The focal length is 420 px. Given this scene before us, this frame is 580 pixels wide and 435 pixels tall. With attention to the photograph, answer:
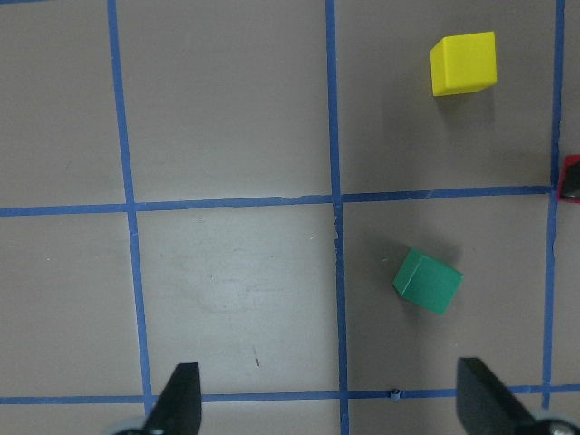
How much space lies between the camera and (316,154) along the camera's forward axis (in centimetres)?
47.7

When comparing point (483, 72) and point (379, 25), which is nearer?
point (483, 72)

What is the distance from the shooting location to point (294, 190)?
0.485 metres

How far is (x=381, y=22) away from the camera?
1.481 ft

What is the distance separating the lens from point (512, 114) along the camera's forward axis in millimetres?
462

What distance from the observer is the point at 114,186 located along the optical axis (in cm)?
49.2

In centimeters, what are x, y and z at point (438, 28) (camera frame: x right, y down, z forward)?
(15.0, -20.0, 45.0)

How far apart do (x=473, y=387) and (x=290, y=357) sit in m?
0.412

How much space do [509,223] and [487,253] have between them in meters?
0.042

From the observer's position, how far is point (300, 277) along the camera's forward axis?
50.1cm

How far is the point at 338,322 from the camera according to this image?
0.507 m

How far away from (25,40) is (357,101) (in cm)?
37.3

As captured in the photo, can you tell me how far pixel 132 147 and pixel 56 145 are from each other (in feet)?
0.293

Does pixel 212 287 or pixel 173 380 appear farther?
pixel 212 287

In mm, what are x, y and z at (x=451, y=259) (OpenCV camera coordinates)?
(178, 50, 490)

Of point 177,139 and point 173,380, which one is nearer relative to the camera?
point 173,380

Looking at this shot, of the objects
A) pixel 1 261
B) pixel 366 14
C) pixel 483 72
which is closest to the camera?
pixel 483 72

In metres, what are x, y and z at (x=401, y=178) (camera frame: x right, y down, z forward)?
(0.118, -0.043, 0.478)

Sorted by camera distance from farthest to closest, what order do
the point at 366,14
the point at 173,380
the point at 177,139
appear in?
the point at 177,139 > the point at 366,14 > the point at 173,380

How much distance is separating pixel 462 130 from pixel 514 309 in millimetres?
218

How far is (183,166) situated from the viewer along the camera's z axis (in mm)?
485

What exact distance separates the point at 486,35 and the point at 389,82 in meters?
0.102

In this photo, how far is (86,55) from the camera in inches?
18.44
